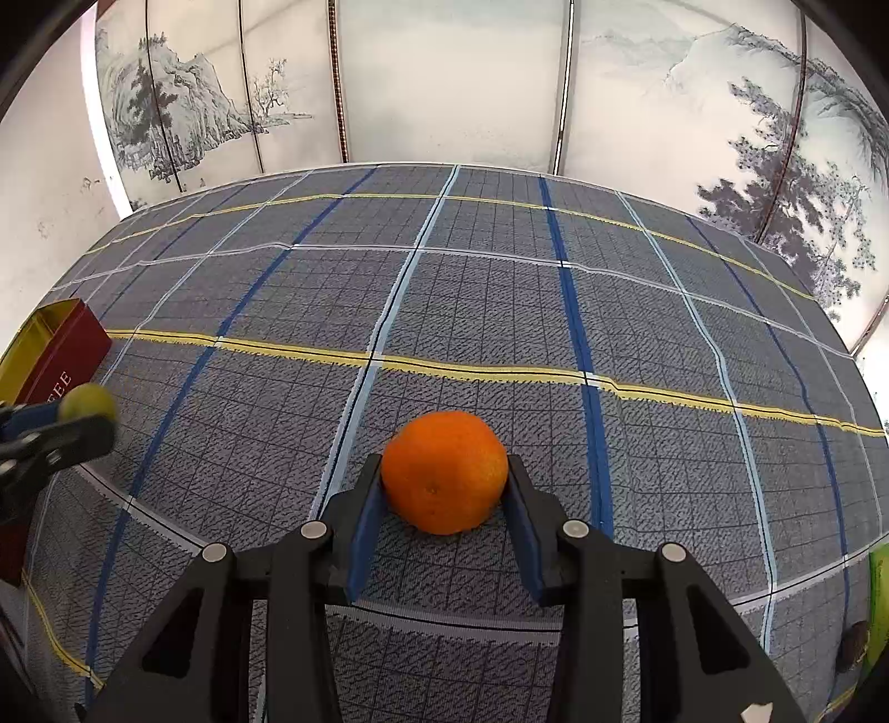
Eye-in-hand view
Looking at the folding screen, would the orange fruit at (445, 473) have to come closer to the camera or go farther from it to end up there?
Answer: Farther
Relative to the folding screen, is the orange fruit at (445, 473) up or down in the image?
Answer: Down
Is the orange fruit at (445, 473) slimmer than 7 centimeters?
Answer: Yep
